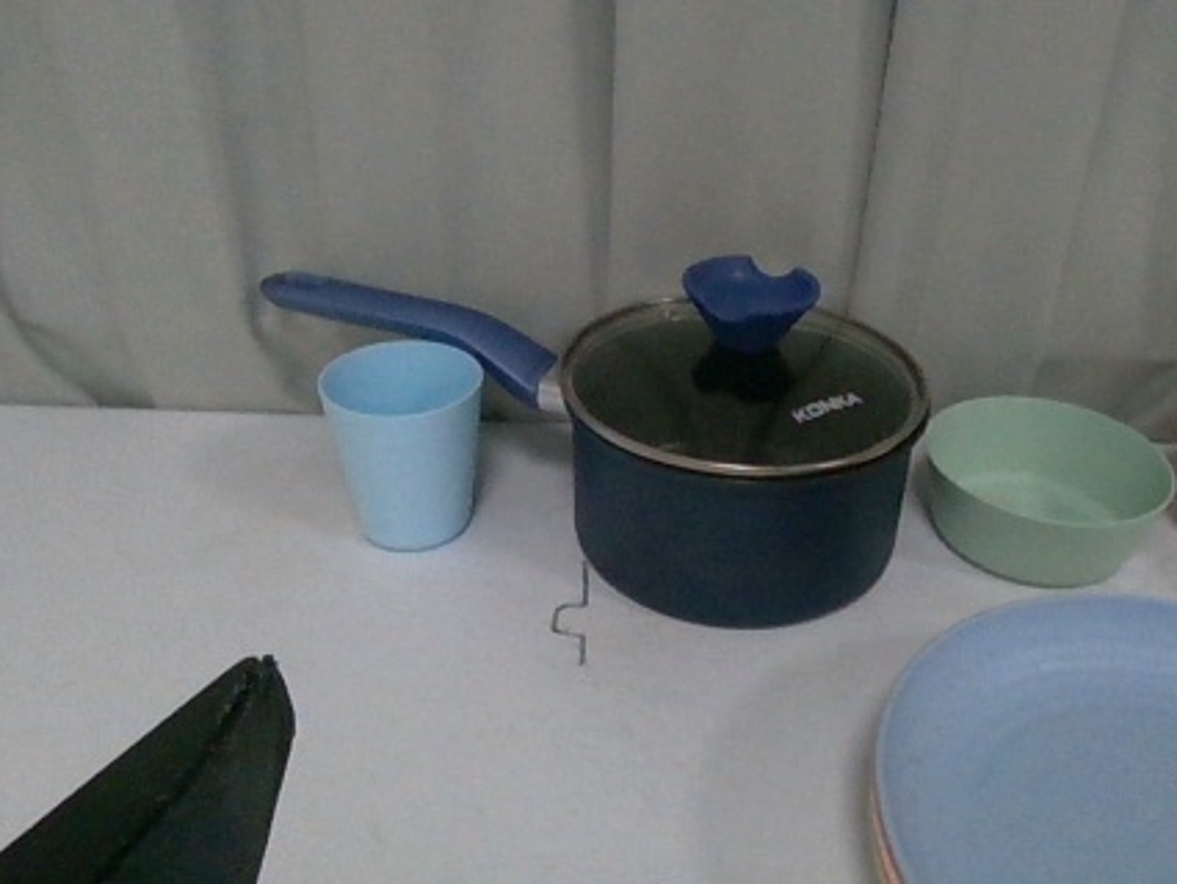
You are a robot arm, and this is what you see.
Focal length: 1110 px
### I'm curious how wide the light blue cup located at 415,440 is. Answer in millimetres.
65 millimetres.

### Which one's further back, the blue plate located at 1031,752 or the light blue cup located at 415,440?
The light blue cup.

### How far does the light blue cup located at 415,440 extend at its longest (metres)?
0.102 metres.

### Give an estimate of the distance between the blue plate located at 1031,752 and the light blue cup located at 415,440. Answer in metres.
0.288 metres.

